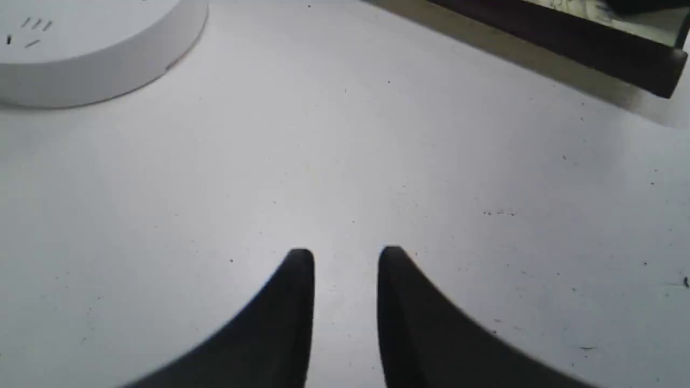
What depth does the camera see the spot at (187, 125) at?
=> approx. 0.25 meters
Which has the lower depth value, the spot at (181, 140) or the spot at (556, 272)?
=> the spot at (556, 272)
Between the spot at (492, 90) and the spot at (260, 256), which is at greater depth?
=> the spot at (492, 90)
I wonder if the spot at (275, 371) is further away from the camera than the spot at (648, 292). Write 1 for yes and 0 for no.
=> 0
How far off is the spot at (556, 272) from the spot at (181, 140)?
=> approx. 0.18 meters
